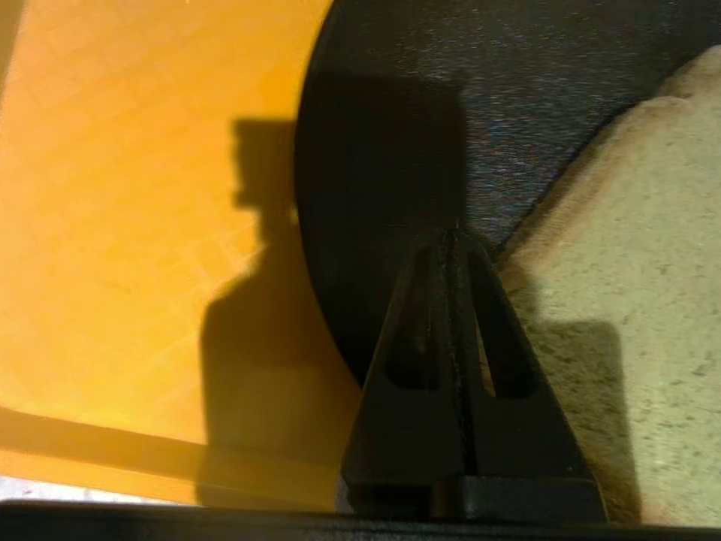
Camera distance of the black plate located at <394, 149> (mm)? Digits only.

129

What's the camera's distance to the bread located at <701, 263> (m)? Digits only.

0.126

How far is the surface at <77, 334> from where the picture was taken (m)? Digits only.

0.140

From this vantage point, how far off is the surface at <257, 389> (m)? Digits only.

0.141

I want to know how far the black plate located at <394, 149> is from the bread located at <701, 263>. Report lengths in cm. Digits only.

8.9

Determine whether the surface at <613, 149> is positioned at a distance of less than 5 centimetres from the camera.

No.

